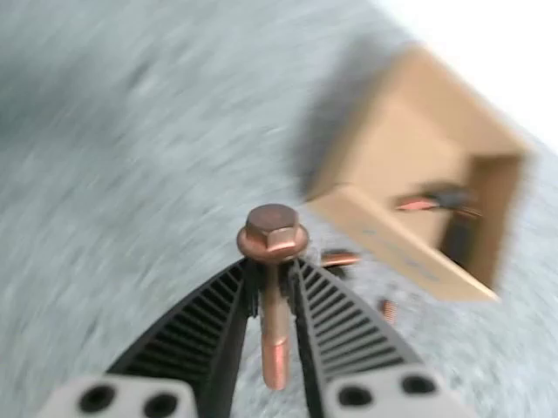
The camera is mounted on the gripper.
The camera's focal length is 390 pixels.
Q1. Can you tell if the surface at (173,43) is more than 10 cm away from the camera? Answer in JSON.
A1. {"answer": true}

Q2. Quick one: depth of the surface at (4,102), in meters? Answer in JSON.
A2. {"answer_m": 0.235}

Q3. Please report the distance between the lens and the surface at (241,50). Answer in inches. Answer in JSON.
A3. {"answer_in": 12.4}

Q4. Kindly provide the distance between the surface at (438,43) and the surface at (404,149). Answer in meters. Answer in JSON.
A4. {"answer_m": 0.121}

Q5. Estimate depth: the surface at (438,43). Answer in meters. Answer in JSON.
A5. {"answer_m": 0.390}

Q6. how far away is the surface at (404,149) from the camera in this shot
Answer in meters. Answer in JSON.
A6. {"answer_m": 0.361}

